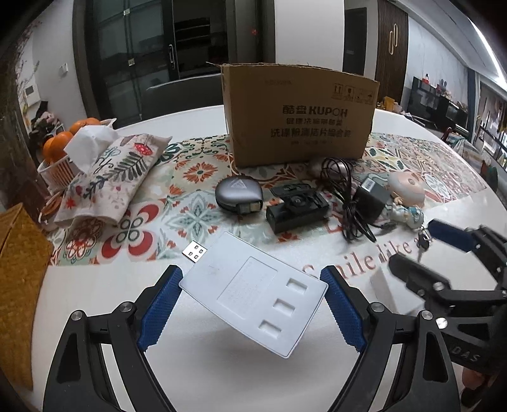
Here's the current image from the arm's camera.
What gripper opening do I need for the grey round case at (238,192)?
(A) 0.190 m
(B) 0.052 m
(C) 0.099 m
(B) 0.052 m
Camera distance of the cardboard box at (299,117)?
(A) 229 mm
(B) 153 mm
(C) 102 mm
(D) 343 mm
(A) 229 mm
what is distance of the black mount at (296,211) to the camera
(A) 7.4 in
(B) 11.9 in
(A) 7.4 in
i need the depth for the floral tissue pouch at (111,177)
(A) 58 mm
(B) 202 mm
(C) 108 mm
(B) 202 mm
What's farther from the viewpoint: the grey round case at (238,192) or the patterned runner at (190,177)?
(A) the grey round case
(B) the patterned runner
(B) the patterned runner
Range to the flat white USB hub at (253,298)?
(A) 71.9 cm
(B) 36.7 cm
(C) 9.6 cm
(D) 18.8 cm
(C) 9.6 cm
